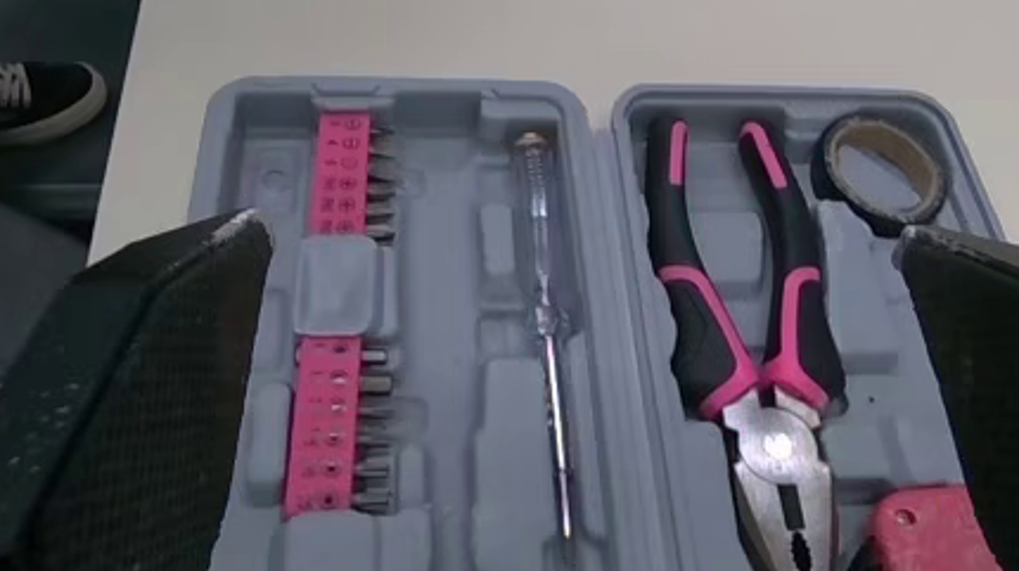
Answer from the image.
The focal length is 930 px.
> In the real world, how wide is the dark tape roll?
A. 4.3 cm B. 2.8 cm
A
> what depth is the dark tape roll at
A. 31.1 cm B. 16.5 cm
A
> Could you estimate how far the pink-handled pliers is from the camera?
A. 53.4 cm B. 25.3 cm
B
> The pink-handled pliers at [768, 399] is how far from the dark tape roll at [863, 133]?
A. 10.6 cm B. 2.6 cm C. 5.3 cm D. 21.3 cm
A
